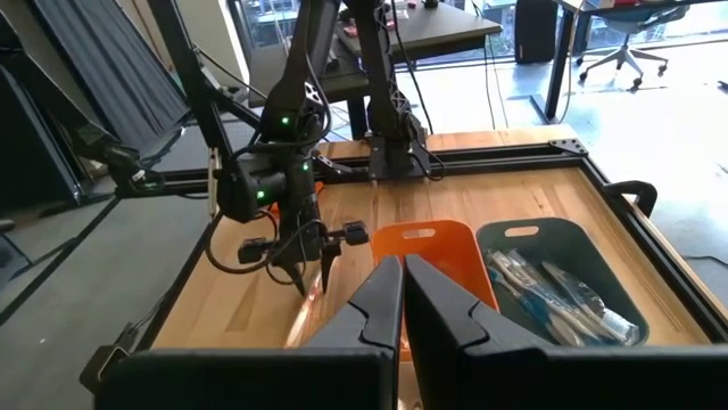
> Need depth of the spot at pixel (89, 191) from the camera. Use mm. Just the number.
2494
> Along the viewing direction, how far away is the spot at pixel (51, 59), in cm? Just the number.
219.4
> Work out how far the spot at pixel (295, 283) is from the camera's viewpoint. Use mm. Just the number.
538
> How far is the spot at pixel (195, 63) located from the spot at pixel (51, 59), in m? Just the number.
2.330
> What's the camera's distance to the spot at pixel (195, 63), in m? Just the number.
0.638
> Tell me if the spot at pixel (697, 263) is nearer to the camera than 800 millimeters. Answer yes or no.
No.
